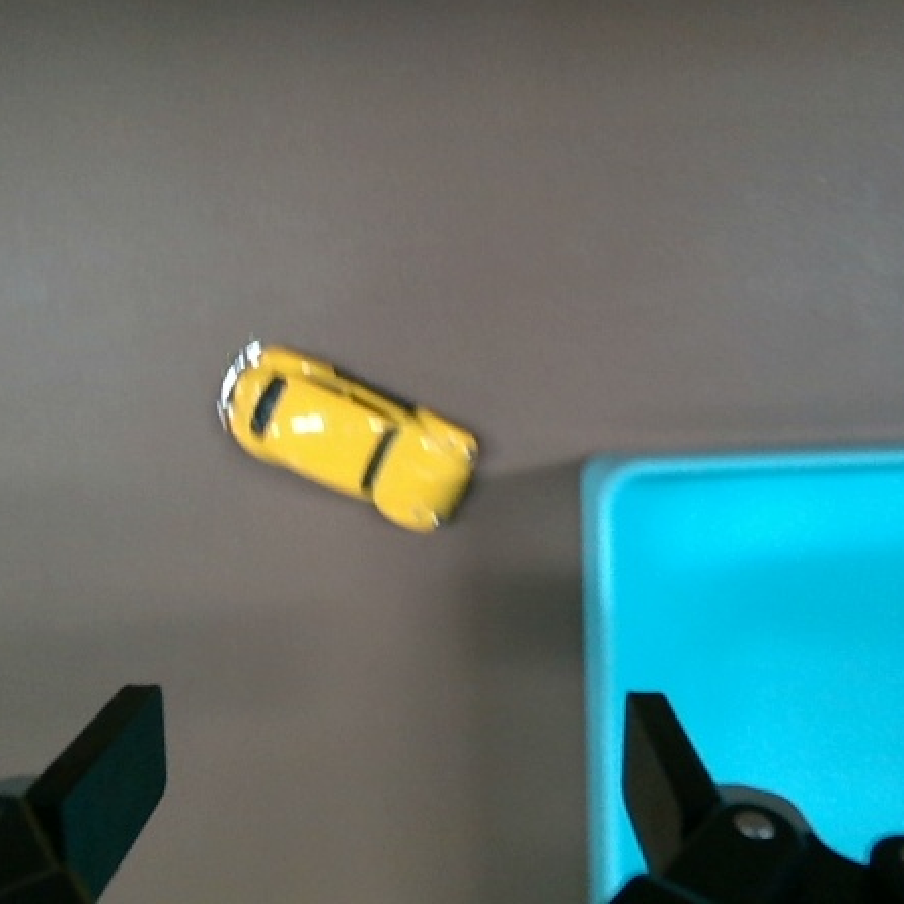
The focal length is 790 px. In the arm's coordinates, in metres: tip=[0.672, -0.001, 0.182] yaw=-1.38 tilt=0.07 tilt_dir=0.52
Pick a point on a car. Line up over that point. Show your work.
Car: at (347, 440)
Going straight down, the gripper lands at: (434, 534)
Error right in the image ≈ -0.033 m
Error up in the image ≈ 0.044 m
Image right, in the arm's axes = (cos(yaw), sin(yaw)) = (cos(-1.38), sin(-1.38)) = (0.190, -0.982)
Image up, in the arm's axes = (-sin(yaw), cos(yaw)) = (0.982, 0.190)
Move = error right × image right + error up × image up = -0.033 × (0.190, -0.982) + 0.044 × (0.982, 0.190) = (0.037, 0.041) m
Goal = tip + move = (0.672, -0.001) + (0.037, 0.041) = (0.709, 0.040) m
Length of the move = √(0.037² + 0.041²) = 0.055 m
Lined up before moving (within 0.02 m)? 0.055 ≥ 0.02, so no
